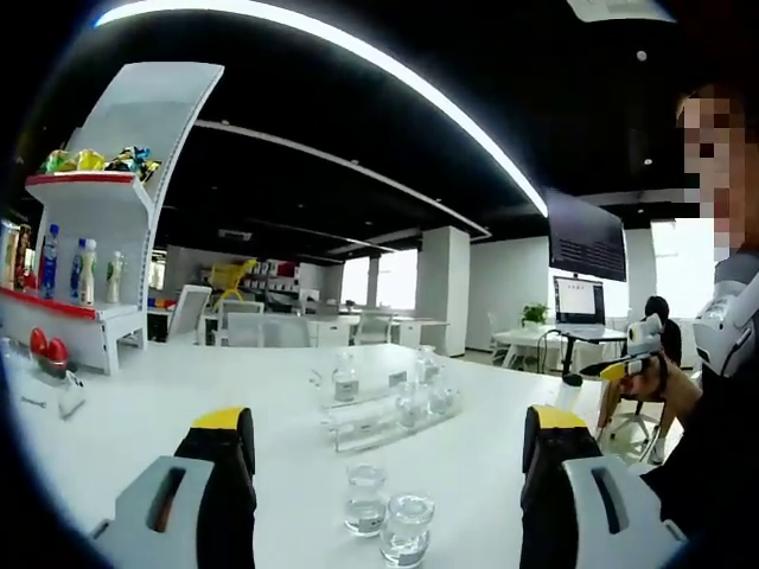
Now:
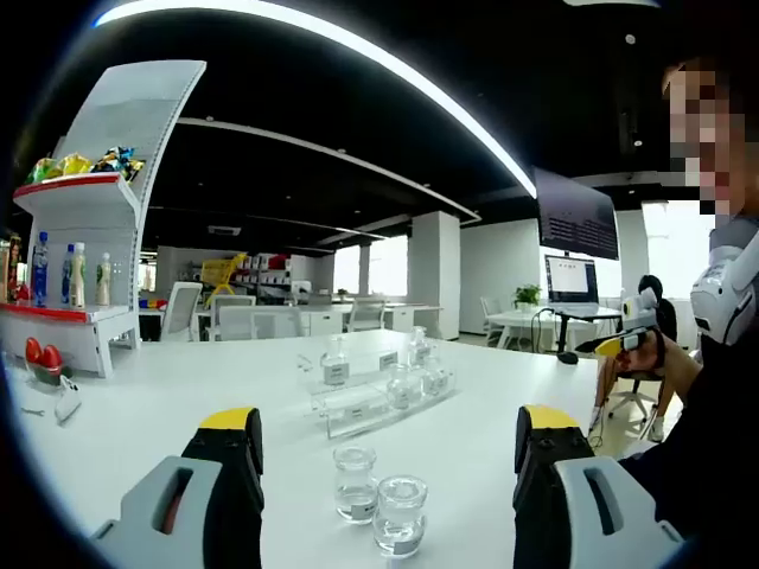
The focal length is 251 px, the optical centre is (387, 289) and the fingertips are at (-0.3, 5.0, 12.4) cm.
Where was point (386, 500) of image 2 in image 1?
[395, 516]
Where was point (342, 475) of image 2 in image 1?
[351, 490]
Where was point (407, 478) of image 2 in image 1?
[416, 496]
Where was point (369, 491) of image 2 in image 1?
[377, 506]
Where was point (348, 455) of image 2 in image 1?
[359, 472]
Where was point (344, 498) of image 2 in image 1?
[353, 511]
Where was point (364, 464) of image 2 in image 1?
[375, 480]
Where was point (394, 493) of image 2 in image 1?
[403, 509]
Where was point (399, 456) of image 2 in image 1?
[406, 472]
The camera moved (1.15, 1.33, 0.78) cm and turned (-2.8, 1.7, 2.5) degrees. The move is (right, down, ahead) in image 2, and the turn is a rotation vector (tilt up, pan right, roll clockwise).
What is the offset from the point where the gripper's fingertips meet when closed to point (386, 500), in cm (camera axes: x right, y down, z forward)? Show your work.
Match in image 1: (395, 516)
Lens distortion: too large to triangulate
Depth ≈ 13.5 cm
Right of the camera ≈ -0.1 cm
Down from the camera ≈ 15.5 cm
Offset = (right, down, depth) - fingertips = (-0.1, 15.5, 13.5) - (-0.3, 5.0, 12.4) = (0.2, 10.5, 1.1) cm
Between the fingers? no
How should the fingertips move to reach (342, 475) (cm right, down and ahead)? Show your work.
Match in image 1: (351, 490)
Lens distortion: too large to triangulate
Depth ≈ 17.7 cm
Right of the camera ≈ -4.1 cm
Down from the camera ≈ 16.8 cm
Offset = (right, down, depth) - fingertips = (-4.1, 16.8, 17.7) - (-0.3, 5.0, 12.4) = (-3.8, 11.8, 5.3) cm
Between the fingers? no
